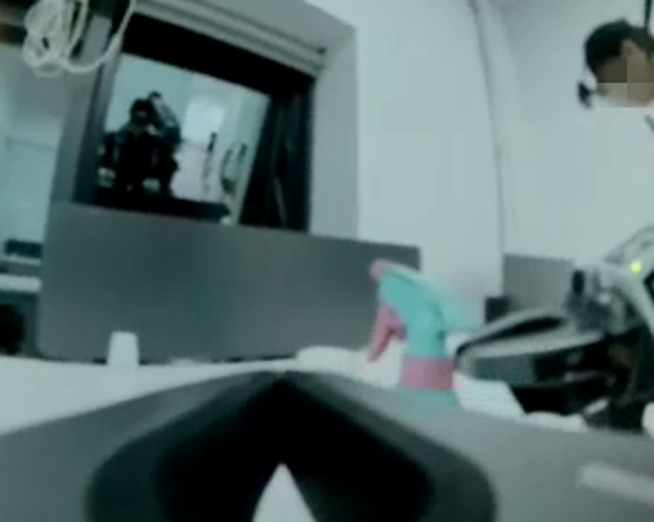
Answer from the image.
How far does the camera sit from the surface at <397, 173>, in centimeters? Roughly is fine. 112 centimeters
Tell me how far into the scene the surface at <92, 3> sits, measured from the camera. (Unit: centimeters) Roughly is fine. 67 centimeters
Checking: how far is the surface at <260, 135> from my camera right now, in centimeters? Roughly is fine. 130 centimeters
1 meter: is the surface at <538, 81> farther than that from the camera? yes
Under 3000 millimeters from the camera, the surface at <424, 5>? yes
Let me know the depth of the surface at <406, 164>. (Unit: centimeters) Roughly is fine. 115 centimeters
